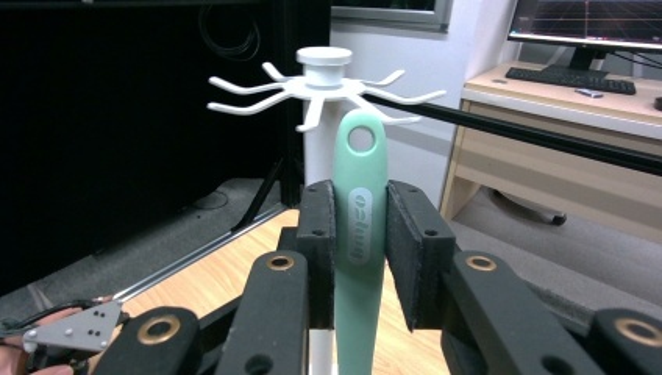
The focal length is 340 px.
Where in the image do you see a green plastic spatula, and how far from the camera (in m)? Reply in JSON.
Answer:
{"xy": [359, 235], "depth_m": 0.106}

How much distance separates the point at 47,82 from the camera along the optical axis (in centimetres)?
102.7

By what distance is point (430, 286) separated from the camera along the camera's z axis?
0.254 feet

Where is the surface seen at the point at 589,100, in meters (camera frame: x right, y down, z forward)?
(0.854, -0.285, 1.110)

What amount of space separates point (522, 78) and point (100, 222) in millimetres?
1747

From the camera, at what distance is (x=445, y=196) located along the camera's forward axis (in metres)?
1.562

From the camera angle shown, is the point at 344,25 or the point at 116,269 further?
the point at 344,25

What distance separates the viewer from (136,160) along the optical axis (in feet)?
4.422

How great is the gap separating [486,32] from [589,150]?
2.112ft

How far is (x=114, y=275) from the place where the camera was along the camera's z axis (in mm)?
1370

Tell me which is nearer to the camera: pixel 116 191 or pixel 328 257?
pixel 328 257

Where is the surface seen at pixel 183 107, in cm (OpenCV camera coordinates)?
(-61.7, -33.6, 142.0)

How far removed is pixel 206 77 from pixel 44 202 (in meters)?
0.751

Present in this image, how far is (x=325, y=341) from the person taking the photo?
253 millimetres

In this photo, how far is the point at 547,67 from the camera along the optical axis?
1.453m

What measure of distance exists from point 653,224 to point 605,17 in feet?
2.466

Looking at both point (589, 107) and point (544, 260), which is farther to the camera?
point (544, 260)

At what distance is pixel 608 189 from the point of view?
1168mm
